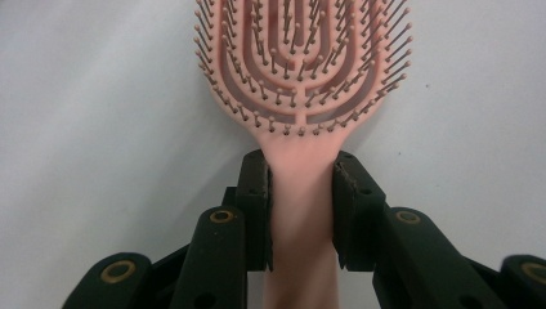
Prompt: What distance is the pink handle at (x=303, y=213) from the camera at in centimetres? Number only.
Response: 8.0

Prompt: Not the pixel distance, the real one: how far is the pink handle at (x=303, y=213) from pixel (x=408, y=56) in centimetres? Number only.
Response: 8.2

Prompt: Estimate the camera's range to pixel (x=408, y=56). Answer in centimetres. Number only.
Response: 11.4

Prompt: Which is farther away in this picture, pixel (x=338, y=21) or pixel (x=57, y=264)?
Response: pixel (x=57, y=264)

